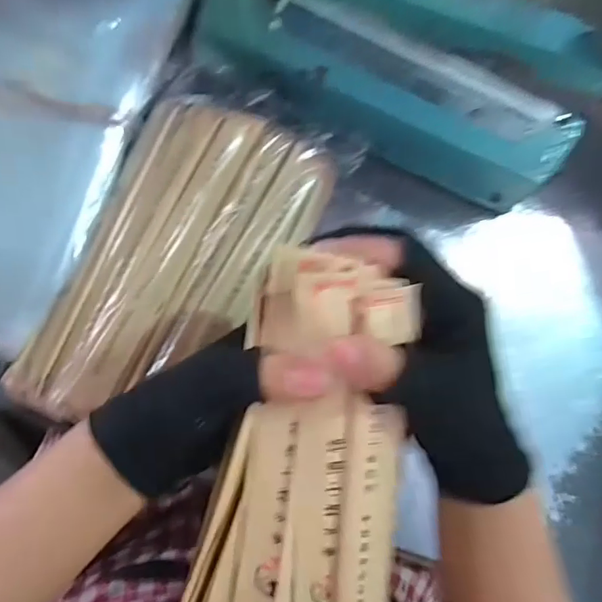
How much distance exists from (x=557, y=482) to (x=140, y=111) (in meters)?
0.475

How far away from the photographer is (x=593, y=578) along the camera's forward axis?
613 millimetres

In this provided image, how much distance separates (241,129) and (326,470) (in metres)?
0.268

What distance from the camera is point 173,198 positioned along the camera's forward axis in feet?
1.276

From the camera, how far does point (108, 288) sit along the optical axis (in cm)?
37.1

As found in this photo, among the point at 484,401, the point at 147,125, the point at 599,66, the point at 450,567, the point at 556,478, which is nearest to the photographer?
the point at 484,401

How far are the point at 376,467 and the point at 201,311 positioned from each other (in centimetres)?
17.9

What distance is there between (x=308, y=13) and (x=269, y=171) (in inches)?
4.33

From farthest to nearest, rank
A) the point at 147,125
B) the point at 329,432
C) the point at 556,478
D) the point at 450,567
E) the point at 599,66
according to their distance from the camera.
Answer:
1. the point at 556,478
2. the point at 147,125
3. the point at 599,66
4. the point at 450,567
5. the point at 329,432

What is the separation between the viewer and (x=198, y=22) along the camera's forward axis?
0.402 metres

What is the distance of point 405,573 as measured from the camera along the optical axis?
0.435m

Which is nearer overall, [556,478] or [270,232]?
[270,232]

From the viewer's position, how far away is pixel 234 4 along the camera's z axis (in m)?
0.387

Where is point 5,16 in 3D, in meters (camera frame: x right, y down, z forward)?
(-0.233, -0.222, 0.389)

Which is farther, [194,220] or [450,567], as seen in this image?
[194,220]

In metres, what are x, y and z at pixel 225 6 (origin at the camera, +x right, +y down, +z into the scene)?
(-0.060, -0.216, 0.390)

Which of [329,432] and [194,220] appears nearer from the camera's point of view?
[329,432]

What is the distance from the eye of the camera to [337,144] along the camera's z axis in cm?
42.3

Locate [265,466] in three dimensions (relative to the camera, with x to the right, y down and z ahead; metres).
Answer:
(-0.019, 0.085, 0.253)

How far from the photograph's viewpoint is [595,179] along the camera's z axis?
580 mm

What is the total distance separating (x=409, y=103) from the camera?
41.3cm

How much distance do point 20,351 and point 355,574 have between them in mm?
290

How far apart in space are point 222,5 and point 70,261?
221mm
